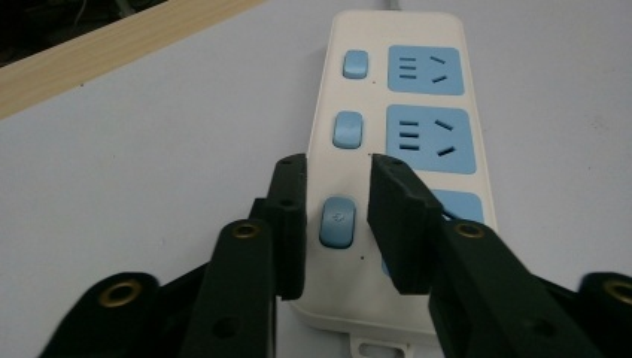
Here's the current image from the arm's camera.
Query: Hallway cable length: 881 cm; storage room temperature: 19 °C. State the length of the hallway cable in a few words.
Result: 881 cm
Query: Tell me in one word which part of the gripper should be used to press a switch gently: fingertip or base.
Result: Fingertip
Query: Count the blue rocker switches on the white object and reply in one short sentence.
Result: There are three blue switches.
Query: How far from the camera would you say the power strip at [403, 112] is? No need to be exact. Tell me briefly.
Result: Measured from the camera, the power strip at [403, 112] is 139 millimeters away.
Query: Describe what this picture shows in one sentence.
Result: A black two-fingered gripper is held over a white power strip with blue switches and sockets, lying on a pale surface.
